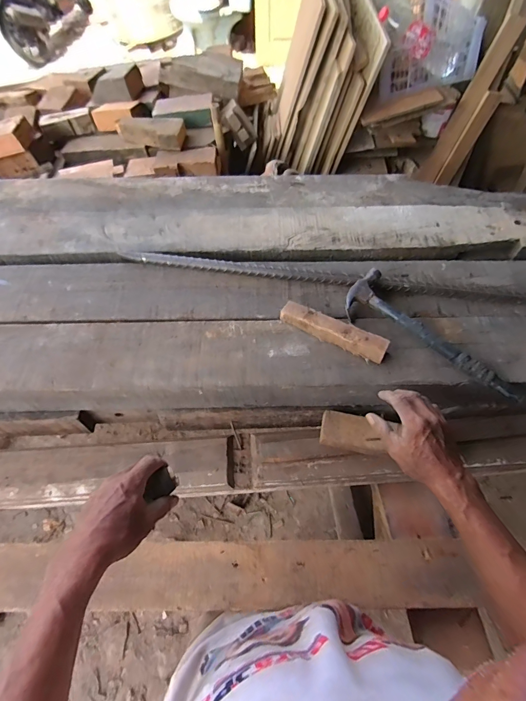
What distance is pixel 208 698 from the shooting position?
0.847 feet

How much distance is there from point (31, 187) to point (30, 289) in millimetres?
366

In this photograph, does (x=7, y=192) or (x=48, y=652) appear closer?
(x=48, y=652)

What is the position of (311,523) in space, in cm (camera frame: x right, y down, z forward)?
(17.9, 64.1, 132.6)

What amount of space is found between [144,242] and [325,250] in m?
0.40

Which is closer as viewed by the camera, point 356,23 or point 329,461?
point 329,461

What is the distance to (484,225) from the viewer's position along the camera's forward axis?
800 mm

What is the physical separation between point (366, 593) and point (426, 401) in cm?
30.8

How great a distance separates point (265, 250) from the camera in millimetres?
787

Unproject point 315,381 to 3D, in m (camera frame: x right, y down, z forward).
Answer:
(0.090, 0.053, 0.613)

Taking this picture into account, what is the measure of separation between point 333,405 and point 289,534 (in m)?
0.85

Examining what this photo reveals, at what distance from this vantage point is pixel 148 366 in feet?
2.08

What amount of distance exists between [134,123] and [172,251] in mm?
728

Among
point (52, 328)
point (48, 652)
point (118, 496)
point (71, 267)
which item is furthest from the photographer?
point (71, 267)

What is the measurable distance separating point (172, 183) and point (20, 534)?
1309 millimetres

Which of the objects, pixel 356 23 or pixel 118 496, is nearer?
pixel 118 496

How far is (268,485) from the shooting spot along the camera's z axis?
638mm

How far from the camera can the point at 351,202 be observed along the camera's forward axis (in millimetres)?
896

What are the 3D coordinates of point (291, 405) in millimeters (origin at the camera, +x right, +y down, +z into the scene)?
(53, 102, 668)

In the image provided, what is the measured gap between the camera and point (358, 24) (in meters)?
1.17

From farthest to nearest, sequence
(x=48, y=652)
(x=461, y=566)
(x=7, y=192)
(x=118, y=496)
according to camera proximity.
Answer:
(x=7, y=192)
(x=461, y=566)
(x=118, y=496)
(x=48, y=652)

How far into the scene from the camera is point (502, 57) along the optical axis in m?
1.13

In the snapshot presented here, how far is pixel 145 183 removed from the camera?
0.95 metres
